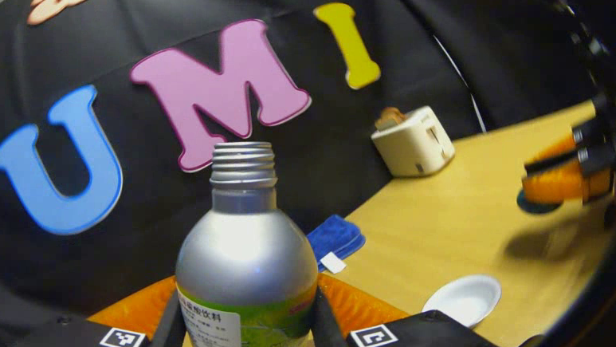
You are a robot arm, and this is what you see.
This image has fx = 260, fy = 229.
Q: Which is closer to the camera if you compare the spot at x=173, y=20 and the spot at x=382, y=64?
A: the spot at x=173, y=20
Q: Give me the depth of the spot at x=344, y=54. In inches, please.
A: approximately 26.2 in
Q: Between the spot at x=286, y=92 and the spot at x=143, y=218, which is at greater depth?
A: the spot at x=286, y=92
